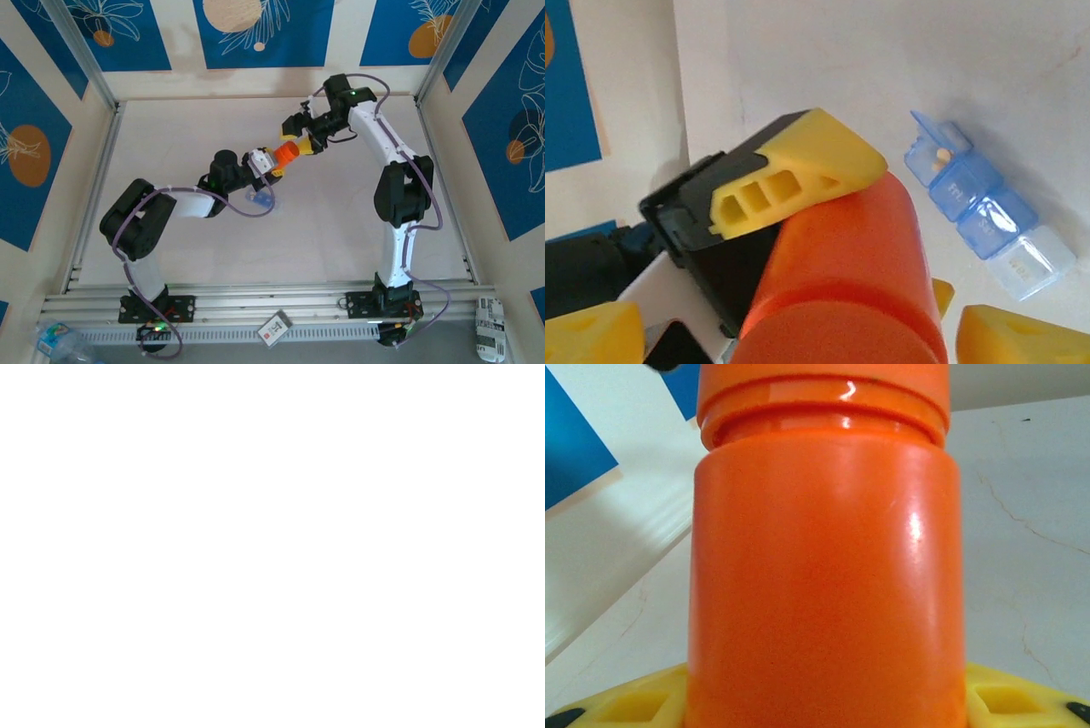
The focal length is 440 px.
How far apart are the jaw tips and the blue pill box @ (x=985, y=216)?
0.203 m
